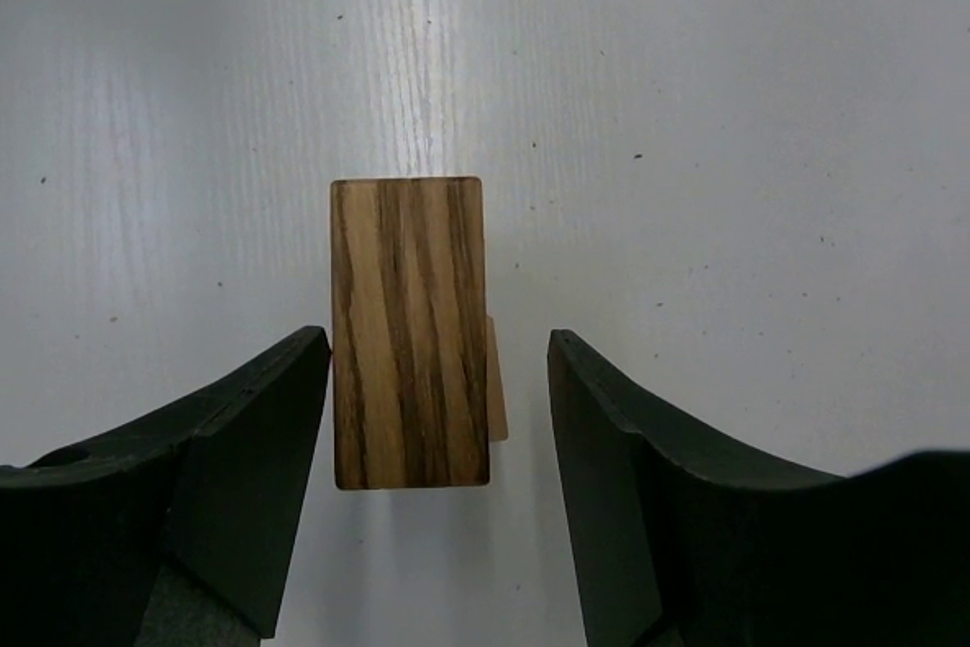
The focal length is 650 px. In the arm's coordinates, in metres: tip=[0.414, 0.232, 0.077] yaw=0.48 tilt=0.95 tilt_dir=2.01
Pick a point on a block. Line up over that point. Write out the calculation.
Block: at (410, 428)
Spot straight below the gripper: (434, 343)
Error right in the picture ≈ -0.004 m
Error up in the picture ≈ -0.015 m
Picture right, in the arm's axes = (cos(yaw), sin(yaw)) = (cos(0.48), sin(0.48)) = (0.887, 0.462)
Picture up, in the arm's axes = (-sin(yaw), cos(yaw)) = (-0.462, 0.887)
Move = error right × picture right + error up × picture up = -0.004 × (0.887, 0.462) + (-0.015) × (-0.462, 0.887) = (0.003, -0.015) m
Goal = tip + move = (0.414, 0.232) + (0.003, -0.015) = (0.417, 0.217) m
Distance to move = √(0.003² + (-0.015)²) = 0.015 m
Lined up before moving (within 0.02 m)? 0.015 < 0.02, so yes
